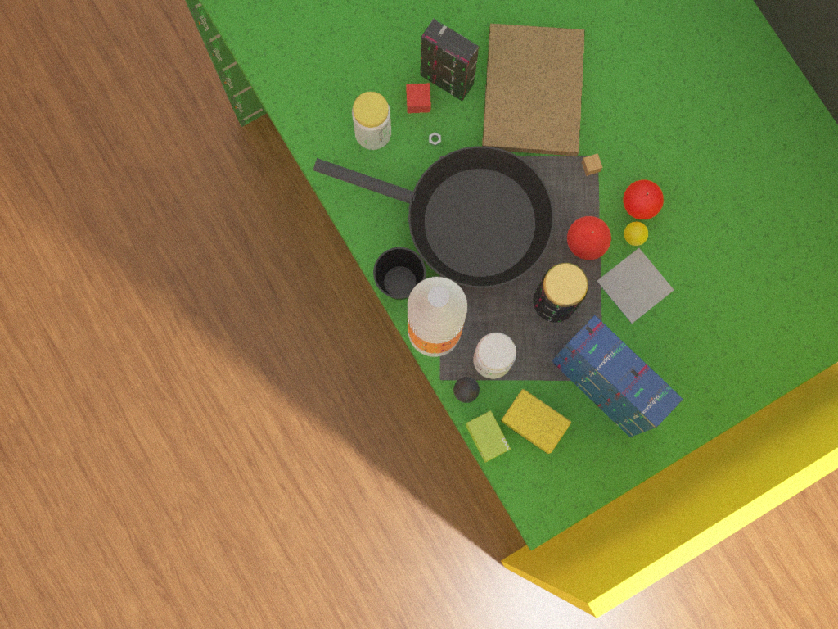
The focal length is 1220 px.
the ball at <466, 390> z-depth: 196 cm
true distance the ball at <466, 390> to the jar at <560, 292>: 23 cm
the sponge at <535, 421> range from camera: 196 cm
the jar at <560, 292> depth estimate: 187 cm
